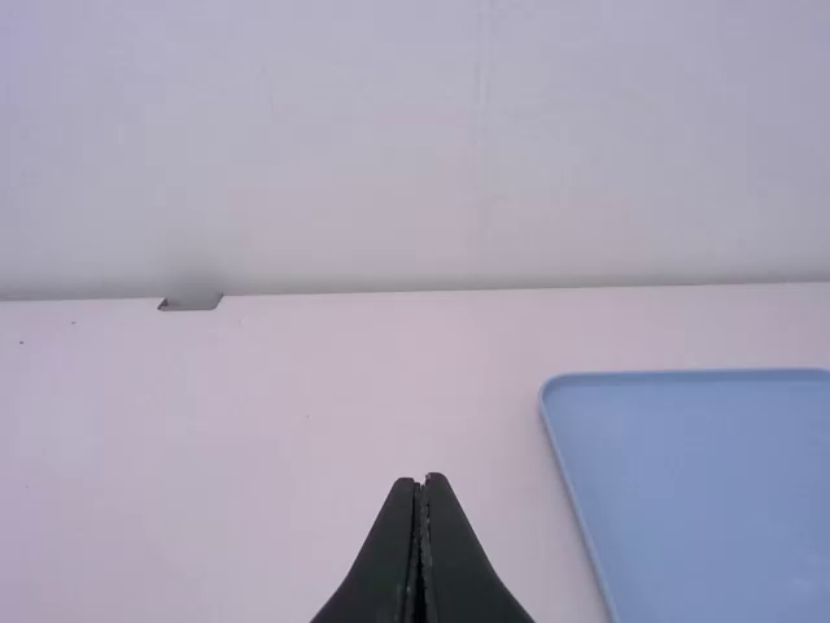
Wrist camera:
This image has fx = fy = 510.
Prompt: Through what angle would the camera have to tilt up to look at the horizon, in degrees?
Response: 31

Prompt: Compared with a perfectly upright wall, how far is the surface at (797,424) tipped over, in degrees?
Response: 89

